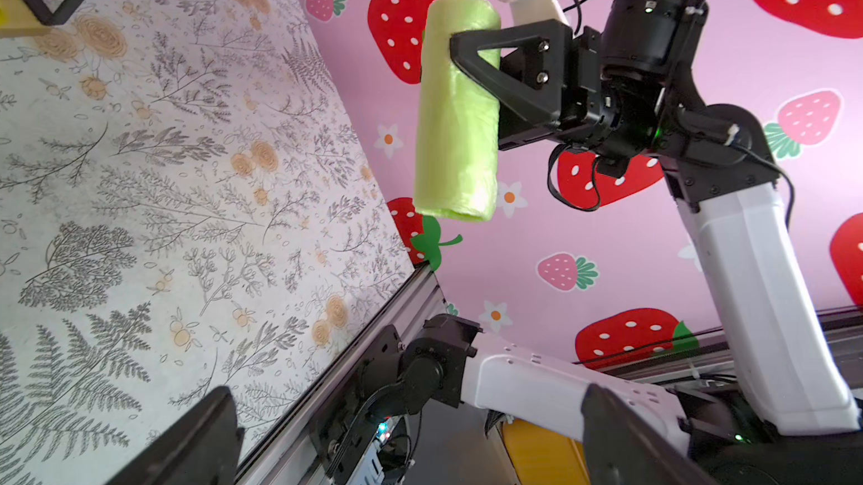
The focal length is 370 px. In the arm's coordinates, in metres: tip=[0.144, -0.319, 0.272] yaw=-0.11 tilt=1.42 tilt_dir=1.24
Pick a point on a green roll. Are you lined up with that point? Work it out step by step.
Green roll: pixel (457, 106)
Where the gripper would land if lowered straight down: below the image
Offset right in the image ≈ 0.031 m
Offset up in the image ≈ 0.170 m
Image right, in the arm's axes = (cos(yaw), sin(yaw)) = (cos(-0.11), sin(-0.11)) = (0.994, -0.110)
Image up, in the arm's axes = (-sin(yaw), cos(yaw)) = (0.110, 0.994)
Move = offset right * image right + offset up * image up = 0.031 * (0.994, -0.110) + 0.170 * (0.110, 0.994) = (0.050, 0.166) m
Target = tip + move = (0.144, -0.319) + (0.050, 0.166) = (0.194, -0.153) m
Distance to move = sqrt(0.050^2 + 0.166^2) = 0.173 m
Lined up (within 0.02 m)? 0.173 >= 0.02, so no
